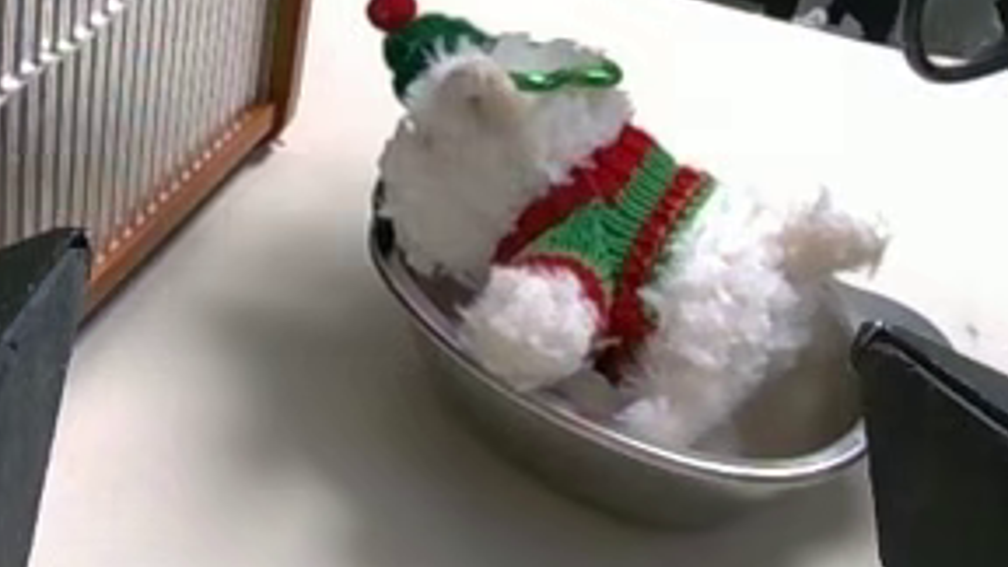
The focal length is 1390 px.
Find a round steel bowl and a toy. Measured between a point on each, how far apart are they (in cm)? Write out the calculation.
Round steel bowl: pixel (638, 481), depth ≈ 34.5 cm
Toy: pixel (596, 253), depth ≈ 37.1 cm
Difference in the image plane ≈ 5.7 cm
Depth difference = 37.1 - 34.5 = 2.6 cm
Total distance = √(difference in the image plane² + depth difference²) = √(5.7² + 2.6²) = 6.3 cm
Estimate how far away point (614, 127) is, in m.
0.385
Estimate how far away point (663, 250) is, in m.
0.376
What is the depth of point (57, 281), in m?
0.100
